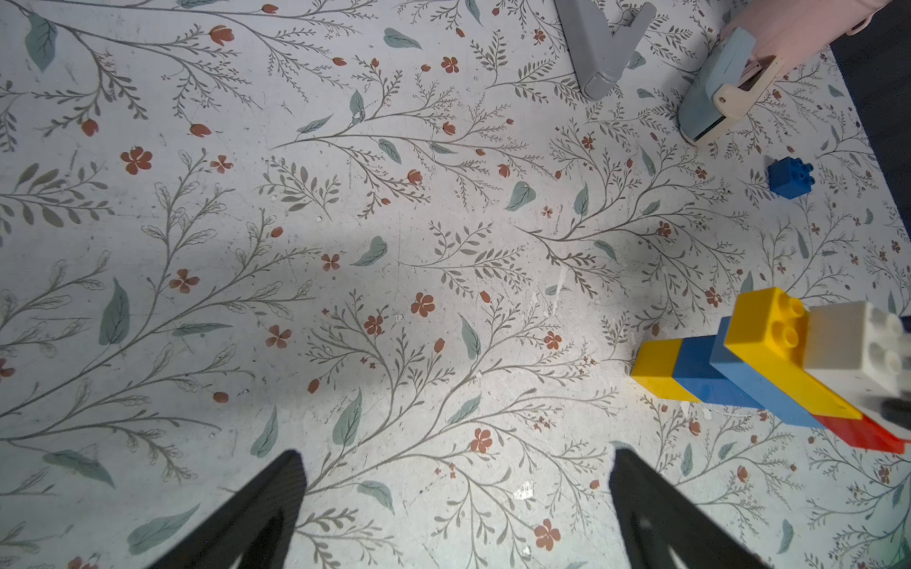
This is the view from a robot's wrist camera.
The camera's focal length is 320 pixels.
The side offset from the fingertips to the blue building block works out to 16.1cm right.
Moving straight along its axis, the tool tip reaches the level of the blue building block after 8.1cm.
